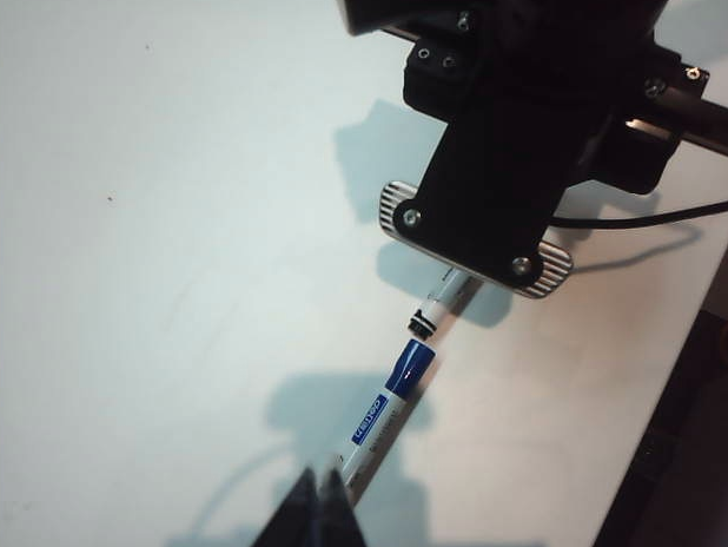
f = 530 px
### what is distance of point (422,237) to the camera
19.5 cm.

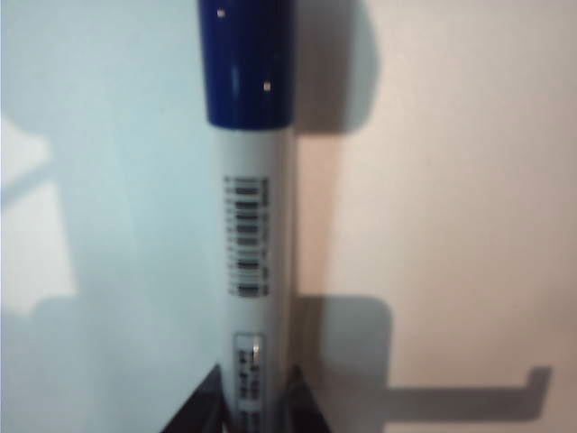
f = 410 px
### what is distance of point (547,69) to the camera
8.5 cm.

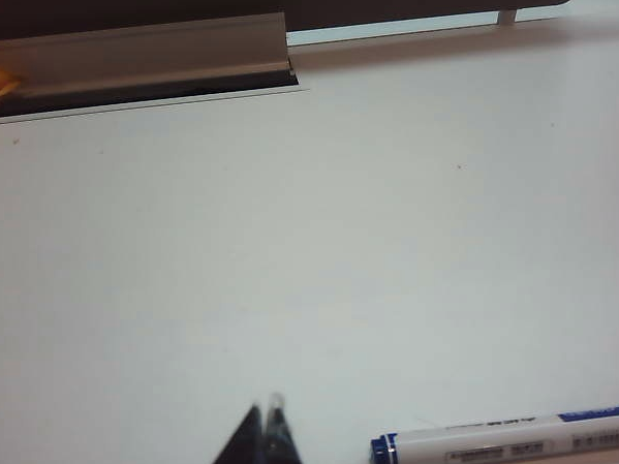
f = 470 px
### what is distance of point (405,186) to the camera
36.7 cm.

